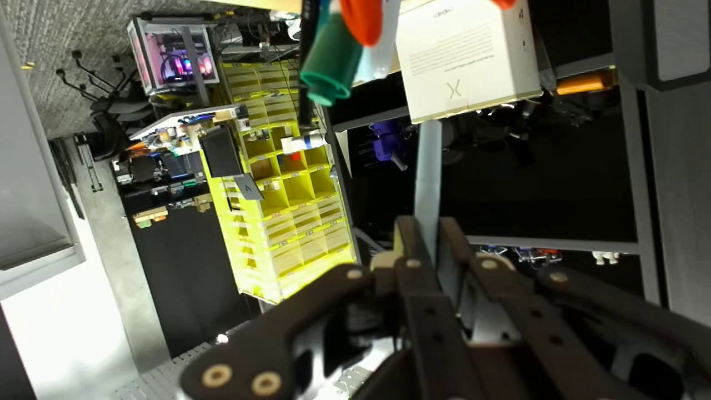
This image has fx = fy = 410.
In this picture, how far from the camera is the point at (154, 22)?

3.06 meters

In this picture, how far from the camera is the green cap seen at (333, 61)?

0.13 meters

In this picture, how far from the camera is the point at (144, 156)?

4.92 meters

In this picture, how far from the camera is the point at (365, 206)?

1.46 meters

In this picture, how far from the camera is the point at (474, 273)?

0.12 meters

In this picture, how far from the camera is the point at (513, 20)?

0.53 meters

what is distance of the point at (184, 230) to the camera

5.61 meters

